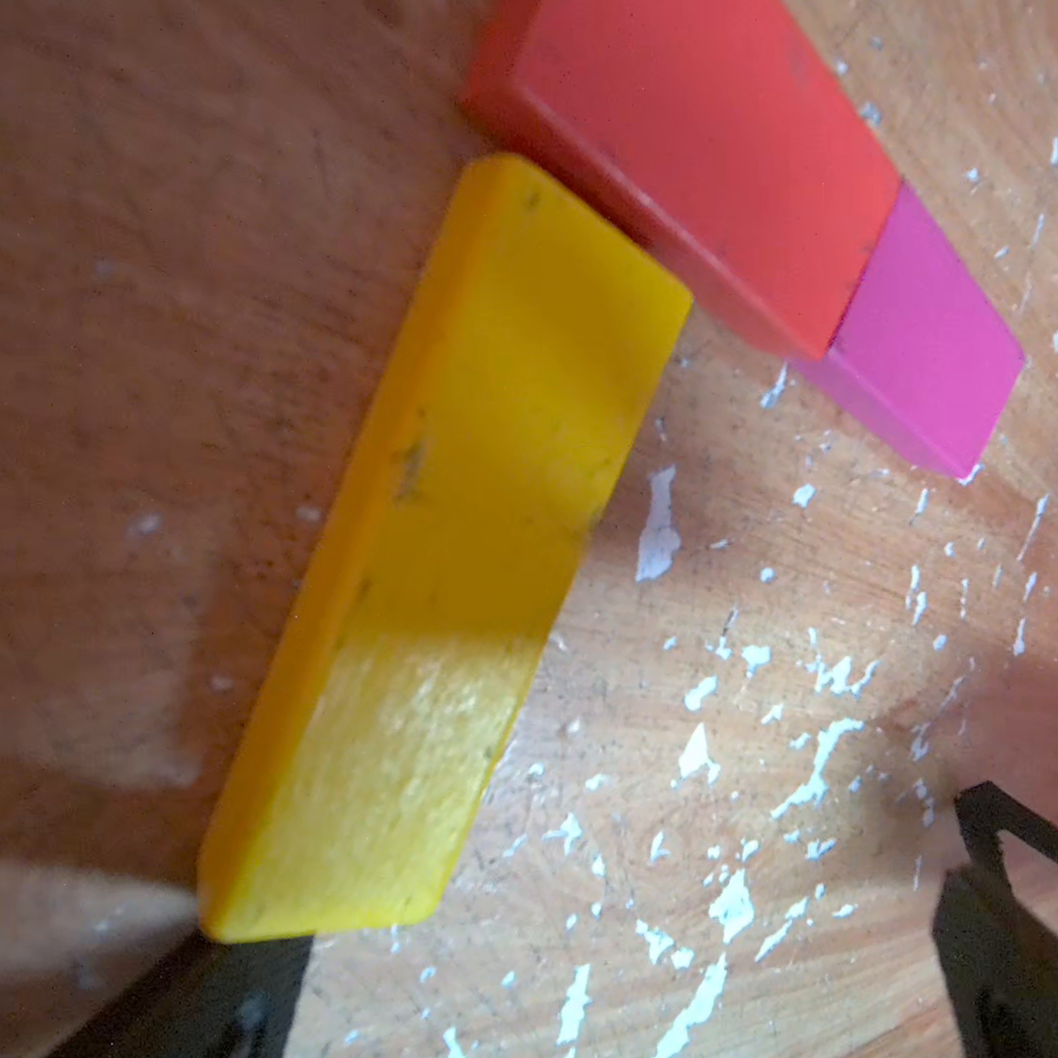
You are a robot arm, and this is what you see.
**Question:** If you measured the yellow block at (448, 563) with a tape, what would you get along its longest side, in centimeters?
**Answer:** Probably 9.0 cm.

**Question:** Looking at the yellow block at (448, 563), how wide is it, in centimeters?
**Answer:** roughly 3.0 cm

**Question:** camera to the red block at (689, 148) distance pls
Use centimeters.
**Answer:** It's about 7.8 cm away.

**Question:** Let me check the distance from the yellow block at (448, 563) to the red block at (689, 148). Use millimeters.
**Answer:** roughly 54 mm

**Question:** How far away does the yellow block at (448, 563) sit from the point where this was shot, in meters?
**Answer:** Its depth is about 0.078 m.

